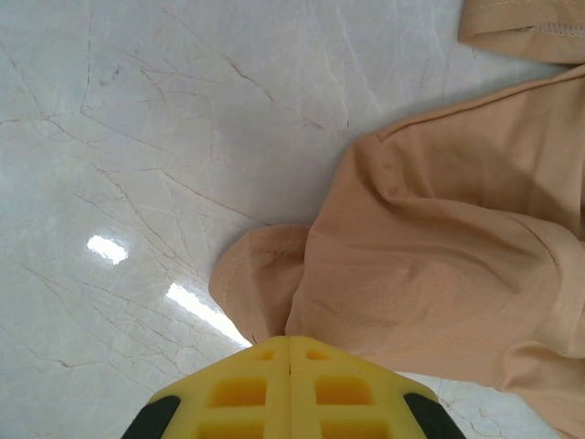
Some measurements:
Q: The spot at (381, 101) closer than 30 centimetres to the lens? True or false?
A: true
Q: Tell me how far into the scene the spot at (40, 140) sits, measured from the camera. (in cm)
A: 14.6 centimetres
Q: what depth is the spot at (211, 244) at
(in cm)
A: 16.2 centimetres
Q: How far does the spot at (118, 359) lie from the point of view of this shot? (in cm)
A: 17.0 centimetres
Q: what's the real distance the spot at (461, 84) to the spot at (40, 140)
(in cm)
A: 18.0 centimetres
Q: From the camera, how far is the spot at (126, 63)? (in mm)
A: 143 millimetres
